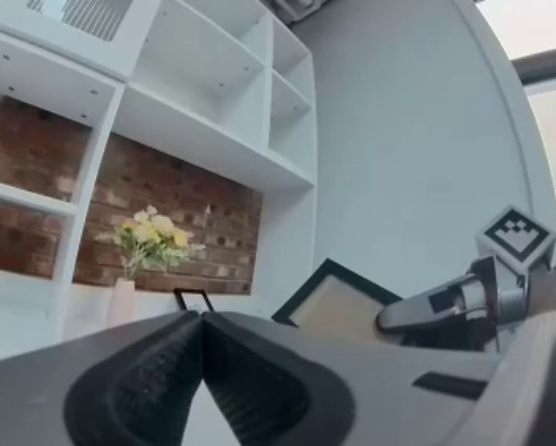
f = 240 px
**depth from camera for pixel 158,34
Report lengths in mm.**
495 millimetres

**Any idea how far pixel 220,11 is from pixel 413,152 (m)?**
0.963 metres

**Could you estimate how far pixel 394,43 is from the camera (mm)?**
1069 millimetres

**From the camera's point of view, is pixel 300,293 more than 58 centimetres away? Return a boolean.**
false

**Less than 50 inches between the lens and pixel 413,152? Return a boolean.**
true

